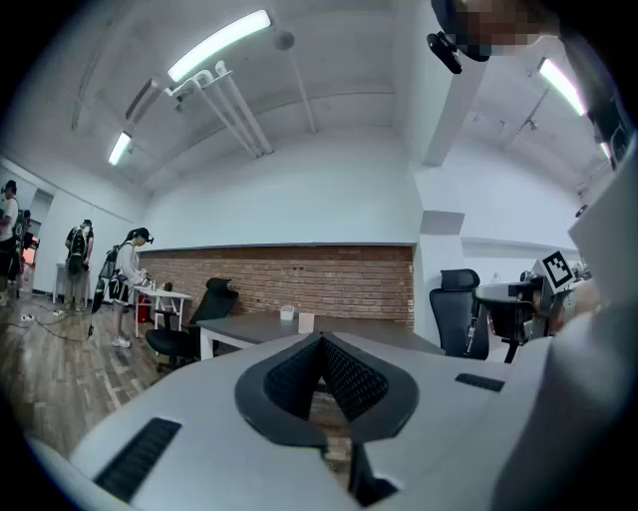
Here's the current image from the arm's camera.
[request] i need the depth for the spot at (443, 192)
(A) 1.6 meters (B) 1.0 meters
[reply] (B)
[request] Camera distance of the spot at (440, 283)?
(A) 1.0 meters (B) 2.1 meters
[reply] (A)
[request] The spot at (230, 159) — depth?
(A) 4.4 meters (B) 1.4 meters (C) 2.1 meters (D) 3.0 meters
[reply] (C)
